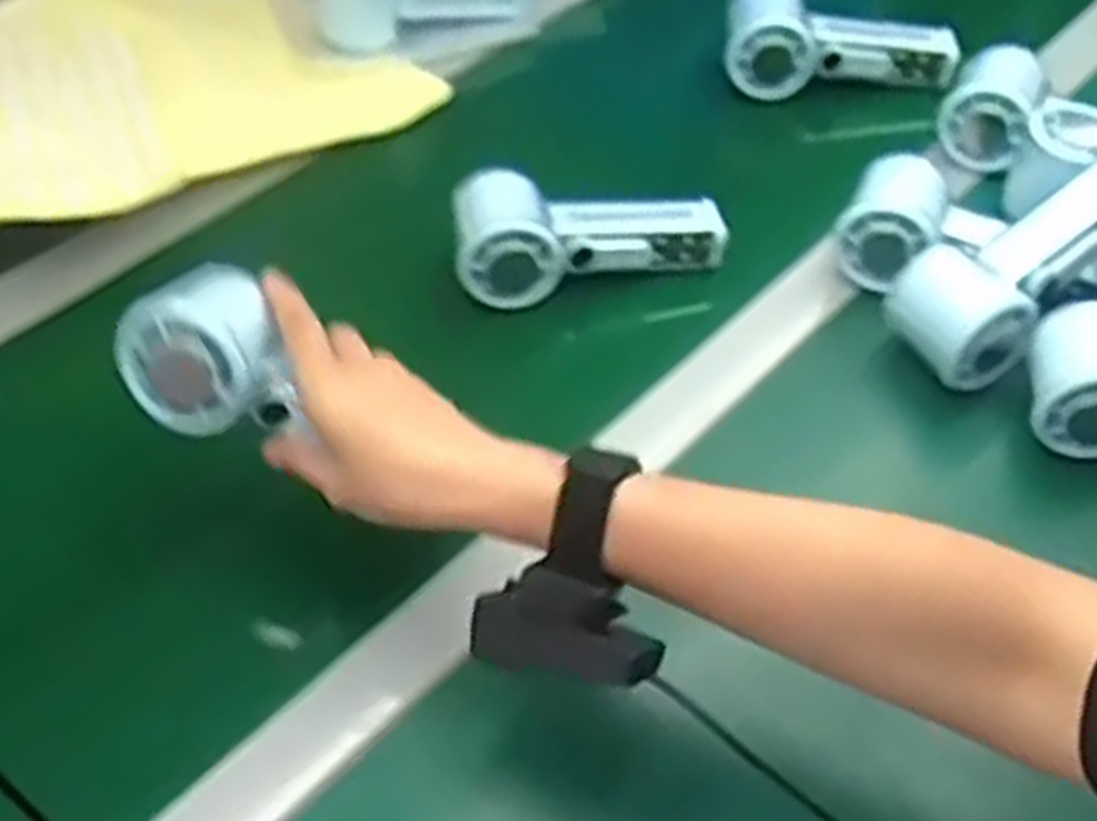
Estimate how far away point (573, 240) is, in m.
0.649
